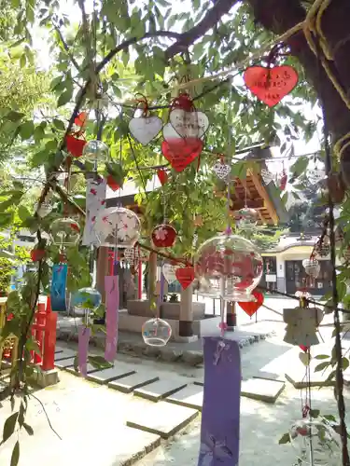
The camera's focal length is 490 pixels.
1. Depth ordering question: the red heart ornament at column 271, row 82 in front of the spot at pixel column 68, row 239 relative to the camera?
Yes.
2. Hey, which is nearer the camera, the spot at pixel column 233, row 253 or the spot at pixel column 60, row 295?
The spot at pixel column 233, row 253.
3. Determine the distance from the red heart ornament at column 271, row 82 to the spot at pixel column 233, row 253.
241 mm.
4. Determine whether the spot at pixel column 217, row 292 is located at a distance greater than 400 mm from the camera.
Yes.
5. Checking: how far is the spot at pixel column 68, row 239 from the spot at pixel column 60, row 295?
94 mm.
